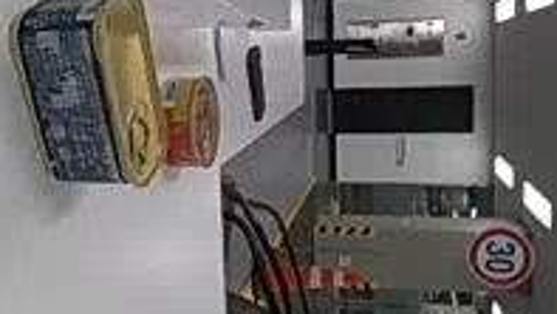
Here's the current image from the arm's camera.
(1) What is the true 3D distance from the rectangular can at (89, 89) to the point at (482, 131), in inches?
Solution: Just about 330.4 inches.
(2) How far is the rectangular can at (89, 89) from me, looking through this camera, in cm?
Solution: About 30.3 centimetres from the camera.
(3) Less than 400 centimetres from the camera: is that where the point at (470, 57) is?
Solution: No
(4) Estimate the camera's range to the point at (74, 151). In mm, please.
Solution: Close to 325 millimetres.
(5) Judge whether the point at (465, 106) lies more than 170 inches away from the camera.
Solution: Yes
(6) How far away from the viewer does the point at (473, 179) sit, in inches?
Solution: About 329.3 inches.
